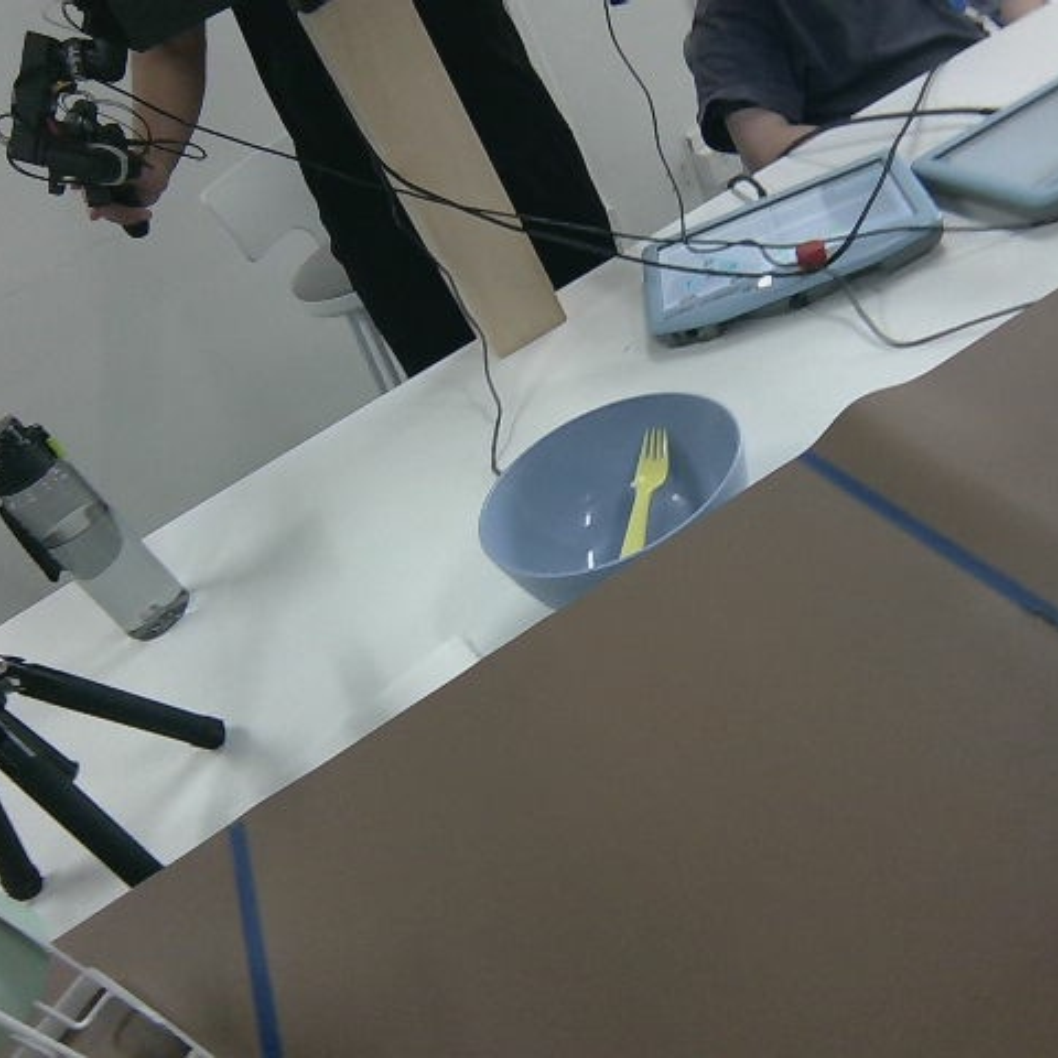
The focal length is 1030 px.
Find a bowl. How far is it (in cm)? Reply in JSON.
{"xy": [556, 512], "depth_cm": 75.5}
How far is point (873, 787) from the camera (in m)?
0.433
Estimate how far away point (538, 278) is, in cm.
111.4
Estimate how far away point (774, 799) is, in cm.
44.8
